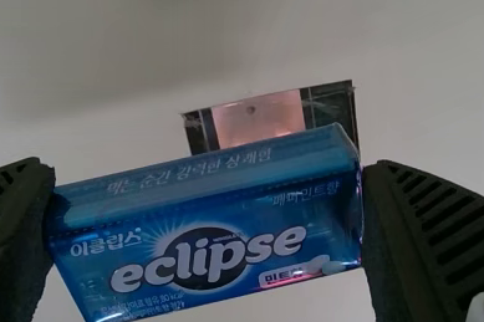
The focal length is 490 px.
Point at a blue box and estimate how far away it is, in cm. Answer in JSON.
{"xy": [227, 224], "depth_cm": 11.4}
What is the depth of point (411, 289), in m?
0.080
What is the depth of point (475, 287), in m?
0.077
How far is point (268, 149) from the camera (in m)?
0.121
